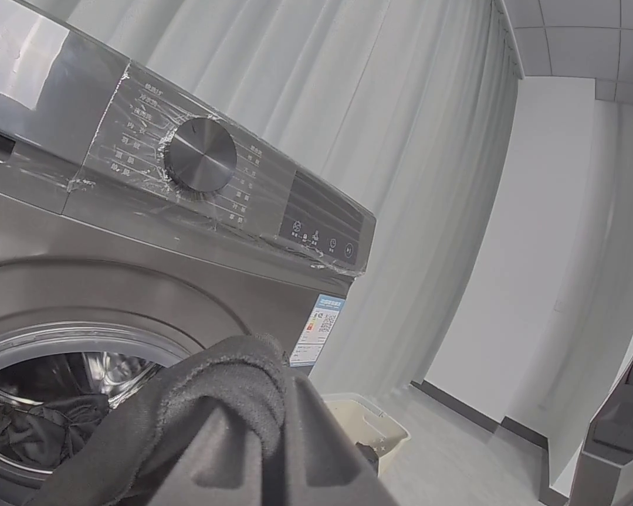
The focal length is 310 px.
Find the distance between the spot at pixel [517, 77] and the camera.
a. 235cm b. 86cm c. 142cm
a.

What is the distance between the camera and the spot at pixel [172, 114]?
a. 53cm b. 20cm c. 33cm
b.

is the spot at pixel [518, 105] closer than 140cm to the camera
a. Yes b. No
b.

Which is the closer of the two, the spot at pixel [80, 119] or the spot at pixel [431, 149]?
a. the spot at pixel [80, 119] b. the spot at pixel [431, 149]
a.

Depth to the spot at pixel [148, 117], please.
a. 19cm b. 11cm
a.

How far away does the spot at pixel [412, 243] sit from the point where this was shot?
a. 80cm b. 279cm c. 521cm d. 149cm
d.

